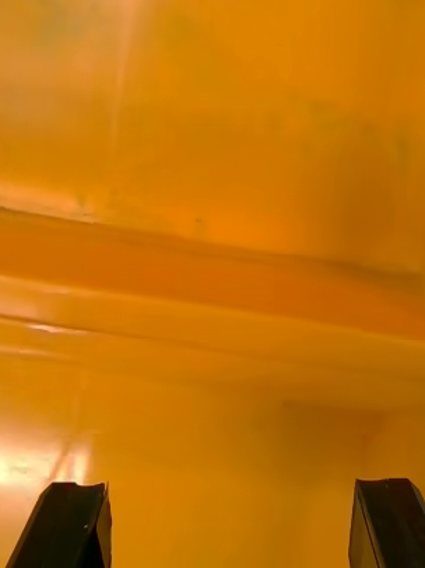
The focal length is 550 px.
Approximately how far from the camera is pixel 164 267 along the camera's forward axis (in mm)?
216

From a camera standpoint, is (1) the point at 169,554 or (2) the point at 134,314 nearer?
(2) the point at 134,314

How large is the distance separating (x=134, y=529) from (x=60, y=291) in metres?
0.17

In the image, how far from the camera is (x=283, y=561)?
1.013 ft

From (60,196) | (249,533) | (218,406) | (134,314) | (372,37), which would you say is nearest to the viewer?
(134,314)

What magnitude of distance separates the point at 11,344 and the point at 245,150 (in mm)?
121

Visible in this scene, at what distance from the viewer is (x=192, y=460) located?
0.938ft

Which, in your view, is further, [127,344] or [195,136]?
[195,136]

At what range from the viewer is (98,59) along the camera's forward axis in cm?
22.2

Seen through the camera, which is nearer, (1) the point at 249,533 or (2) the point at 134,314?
(2) the point at 134,314

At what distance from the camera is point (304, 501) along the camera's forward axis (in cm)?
29.6

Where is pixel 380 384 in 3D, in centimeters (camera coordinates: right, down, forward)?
(6.1, 3.6, 19.9)

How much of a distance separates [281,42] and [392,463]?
0.20 metres

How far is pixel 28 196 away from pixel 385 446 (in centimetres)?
20.7

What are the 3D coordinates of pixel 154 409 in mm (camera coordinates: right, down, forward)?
(-28, 61, 276)

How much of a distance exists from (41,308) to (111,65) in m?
0.10

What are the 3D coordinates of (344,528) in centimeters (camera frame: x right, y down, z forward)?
(7.1, 13.1, 30.2)

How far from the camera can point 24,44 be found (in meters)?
0.22

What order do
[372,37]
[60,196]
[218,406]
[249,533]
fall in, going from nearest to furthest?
1. [372,37]
2. [60,196]
3. [218,406]
4. [249,533]

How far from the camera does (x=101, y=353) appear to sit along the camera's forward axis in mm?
195

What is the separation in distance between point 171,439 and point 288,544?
9.1cm

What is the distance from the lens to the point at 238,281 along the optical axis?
21.5cm

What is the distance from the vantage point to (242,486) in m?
0.29
